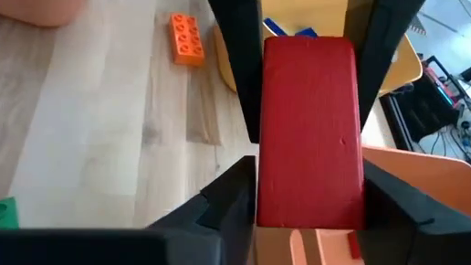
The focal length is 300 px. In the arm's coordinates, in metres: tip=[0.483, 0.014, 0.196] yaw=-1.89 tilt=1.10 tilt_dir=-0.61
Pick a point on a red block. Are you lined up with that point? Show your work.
Red block: pixel (311, 161)
Going straight down, the gripper lands at: (296, 170)
Error right in the picture ~ -0.009 m (as if seen from straight overhead; perspective puts the point's pixel right of the landing spot)
Error up in the picture ~ -0.010 m (as if seen from straight overhead; perspective puts the point's pixel above the landing spot)
Picture right, in the arm's axes = (cos(yaw), sin(yaw)) = (cos(-1.89), sin(-1.89)) = (-0.314, -0.949)
Picture up, in the arm's axes = (-sin(yaw), cos(yaw)) = (0.949, -0.314)
Move = error right * picture right + error up * picture up = -0.009 * (-0.314, -0.949) + (-0.010) * (0.949, -0.314) = (-0.007, 0.012) m
Goal = tip + move = (0.483, 0.014) + (-0.007, 0.012) = (0.476, 0.026) m
Length of the move = sqrt((-0.007)**2 + 0.012**2) = 0.014 m
Lined up (within 0.02 m)? 0.014 < 0.02, so yes
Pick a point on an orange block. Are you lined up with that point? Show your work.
Orange block: pixel (187, 49)
Going straight down, the gripper lands at: (296, 170)
Error right in the picture ~ -0.032 m
Error up in the picture ~ 0.222 m
Picture right, in the arm's axes = (cos(yaw), sin(yaw)) = (cos(-1.89), sin(-1.89)) = (-0.314, -0.949)
Picture up, in the arm's axes = (-sin(yaw), cos(yaw)) = (0.949, -0.314)
Move = error right * picture right + error up * picture up = -0.032 * (-0.314, -0.949) + 0.222 * (0.949, -0.314) = (0.221, -0.039) m
Goal = tip + move = (0.483, 0.014) + (0.221, -0.039) = (0.704, -0.025) m
Length of the move = sqrt(0.221**2 + (-0.039)**2) = 0.224 m
Lined up (within 0.02 m)? 0.224 >= 0.02, so no
